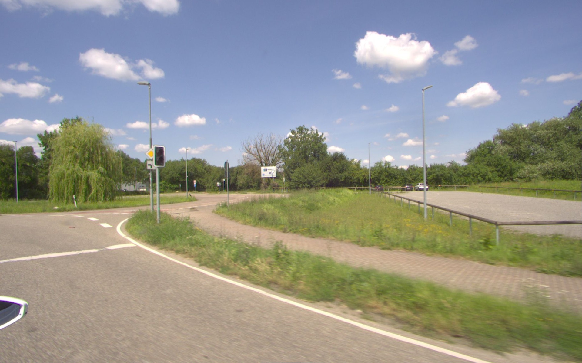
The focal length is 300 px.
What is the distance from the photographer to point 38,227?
1117 cm

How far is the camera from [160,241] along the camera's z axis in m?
7.86

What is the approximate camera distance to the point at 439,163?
6328cm

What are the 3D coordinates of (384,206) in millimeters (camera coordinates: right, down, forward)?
(8749, 1752, 27900)

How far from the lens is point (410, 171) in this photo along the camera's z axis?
64293 mm

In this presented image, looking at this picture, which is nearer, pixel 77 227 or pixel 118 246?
pixel 118 246

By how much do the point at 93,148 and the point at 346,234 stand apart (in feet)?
112

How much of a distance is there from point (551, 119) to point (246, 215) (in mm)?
75101

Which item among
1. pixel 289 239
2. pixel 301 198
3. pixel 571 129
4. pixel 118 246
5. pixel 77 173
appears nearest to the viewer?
pixel 118 246

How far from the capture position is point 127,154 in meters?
67.9

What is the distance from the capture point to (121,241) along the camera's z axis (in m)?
8.40

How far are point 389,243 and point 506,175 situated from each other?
66.4 meters

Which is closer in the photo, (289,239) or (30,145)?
(289,239)

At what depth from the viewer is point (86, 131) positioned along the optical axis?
33663mm

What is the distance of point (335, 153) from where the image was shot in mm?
68109

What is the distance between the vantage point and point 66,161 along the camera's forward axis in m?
32.8

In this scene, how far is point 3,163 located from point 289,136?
171ft

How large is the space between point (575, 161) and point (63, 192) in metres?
84.1

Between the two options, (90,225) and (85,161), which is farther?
(85,161)

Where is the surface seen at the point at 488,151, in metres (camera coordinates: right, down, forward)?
(43.61, -7.68, 65.97)

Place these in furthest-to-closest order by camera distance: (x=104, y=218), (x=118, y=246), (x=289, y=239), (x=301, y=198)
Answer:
(x=301, y=198), (x=104, y=218), (x=289, y=239), (x=118, y=246)

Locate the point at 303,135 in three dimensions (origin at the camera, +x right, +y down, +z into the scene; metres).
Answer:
(3.06, -12.22, 72.93)

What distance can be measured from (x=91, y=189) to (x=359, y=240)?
34.2m
